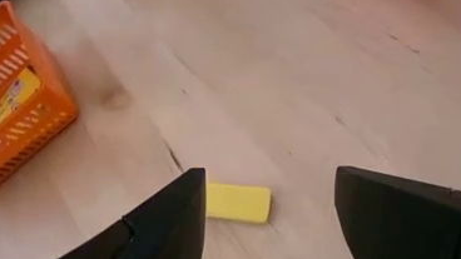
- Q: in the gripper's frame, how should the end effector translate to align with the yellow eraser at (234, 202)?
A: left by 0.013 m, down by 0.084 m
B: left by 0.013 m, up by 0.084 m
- A
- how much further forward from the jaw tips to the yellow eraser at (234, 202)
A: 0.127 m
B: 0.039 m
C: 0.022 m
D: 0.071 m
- A
